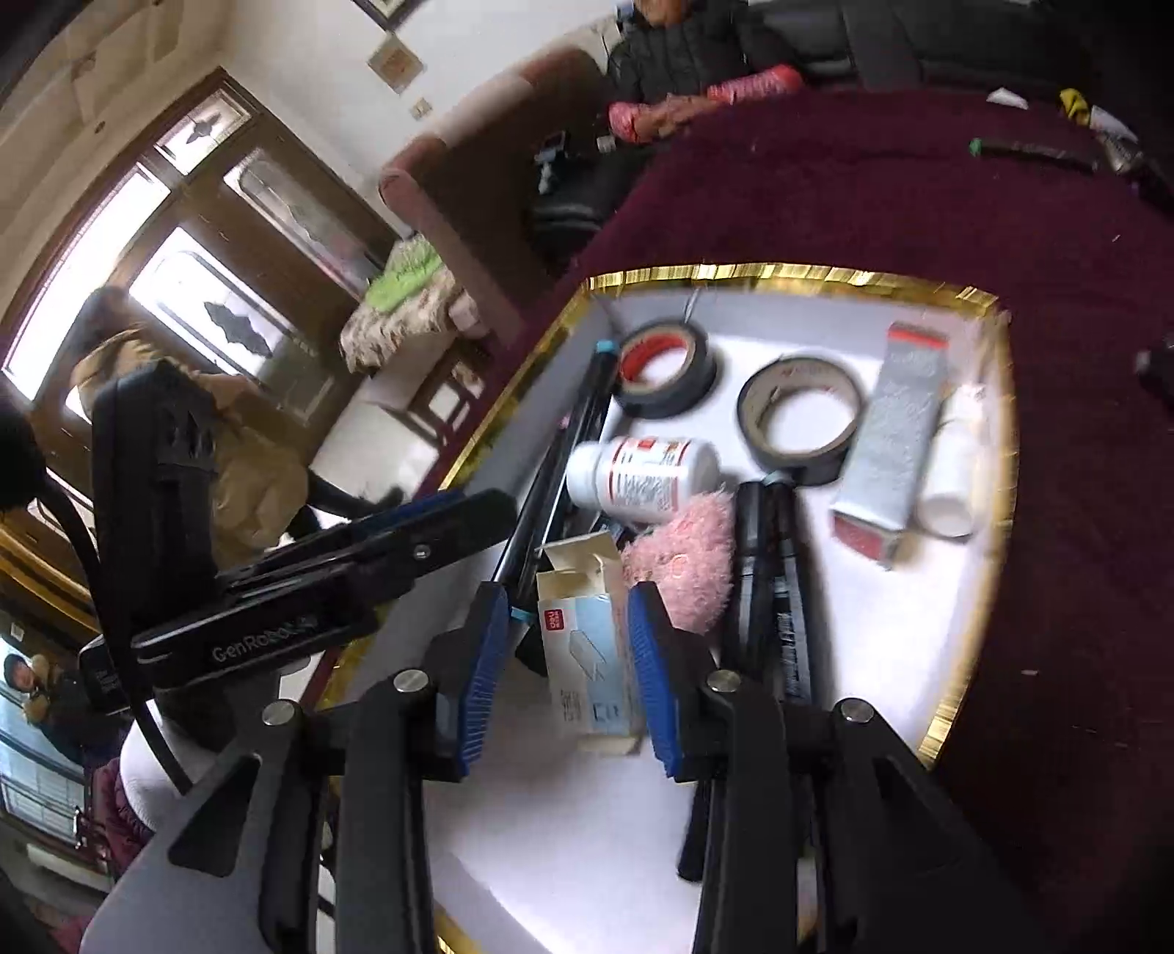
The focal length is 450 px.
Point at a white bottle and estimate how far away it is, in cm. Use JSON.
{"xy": [646, 478], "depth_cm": 16.4}
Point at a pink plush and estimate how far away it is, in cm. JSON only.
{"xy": [690, 566], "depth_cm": 14.1}
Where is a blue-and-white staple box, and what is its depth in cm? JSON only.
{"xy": [588, 646], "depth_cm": 14.8}
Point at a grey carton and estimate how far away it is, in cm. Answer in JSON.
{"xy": [892, 441], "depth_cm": 12.1}
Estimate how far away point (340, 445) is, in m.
2.360
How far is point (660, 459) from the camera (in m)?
0.163
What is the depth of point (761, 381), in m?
0.175
